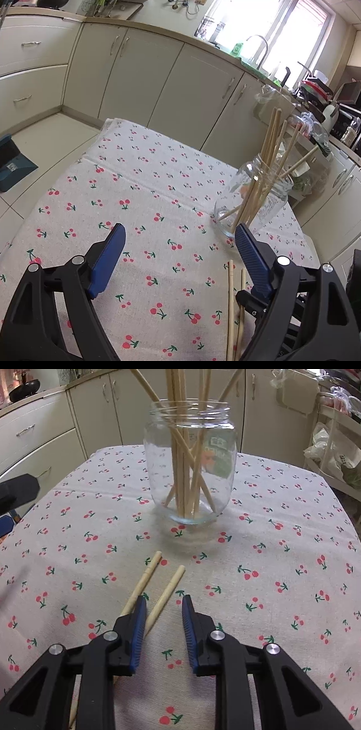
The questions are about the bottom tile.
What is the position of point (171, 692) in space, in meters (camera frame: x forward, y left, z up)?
(0.087, 0.003, -0.089)

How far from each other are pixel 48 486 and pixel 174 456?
1.240m

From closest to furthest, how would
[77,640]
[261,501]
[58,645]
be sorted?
[58,645] → [77,640] → [261,501]

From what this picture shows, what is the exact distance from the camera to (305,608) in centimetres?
12.0

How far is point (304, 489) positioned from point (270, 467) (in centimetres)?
7.4

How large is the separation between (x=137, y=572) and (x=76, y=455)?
138.5cm

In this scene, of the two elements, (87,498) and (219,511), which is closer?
(219,511)

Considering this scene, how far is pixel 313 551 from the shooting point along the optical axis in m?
0.157

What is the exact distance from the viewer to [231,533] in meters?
0.174

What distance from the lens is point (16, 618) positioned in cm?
10.9

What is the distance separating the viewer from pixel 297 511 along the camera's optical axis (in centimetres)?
20.0

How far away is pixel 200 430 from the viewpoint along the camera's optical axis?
0.111 m

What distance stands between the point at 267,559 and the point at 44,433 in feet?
4.366

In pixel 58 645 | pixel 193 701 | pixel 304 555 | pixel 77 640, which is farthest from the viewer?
pixel 304 555

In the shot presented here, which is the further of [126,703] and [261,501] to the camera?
[261,501]

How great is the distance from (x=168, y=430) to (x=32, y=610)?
0.191 metres

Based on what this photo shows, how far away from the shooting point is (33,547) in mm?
166

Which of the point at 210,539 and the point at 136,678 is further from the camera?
the point at 210,539

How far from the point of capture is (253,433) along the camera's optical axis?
0.719m

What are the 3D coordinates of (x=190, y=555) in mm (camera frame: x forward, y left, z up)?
(159, -8, -5)

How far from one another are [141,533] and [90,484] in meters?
0.155

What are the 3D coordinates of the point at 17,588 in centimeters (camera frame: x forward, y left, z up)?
(12.9, 17.0, -4.0)

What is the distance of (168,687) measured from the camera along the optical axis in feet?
0.293
